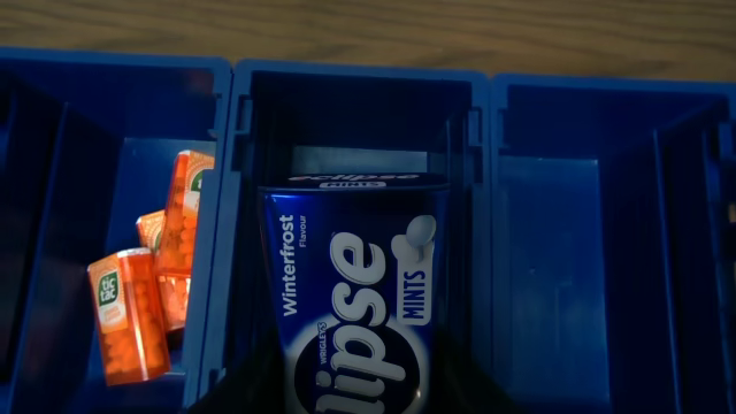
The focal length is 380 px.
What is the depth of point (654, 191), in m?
0.18
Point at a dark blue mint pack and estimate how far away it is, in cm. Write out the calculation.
Position in the image: (358, 276)
Endpoints: (272, 294), (433, 292)
Span in pixels = √((433 − 272)² + (294 − 292)²) = 161 px
True span ≈ 3.0 cm
Depth = focal length × true span / span in pixels = 380 × 3.0 / 161 = 7.1 cm
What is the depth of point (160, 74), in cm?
15.4
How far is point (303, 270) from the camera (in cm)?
7.0
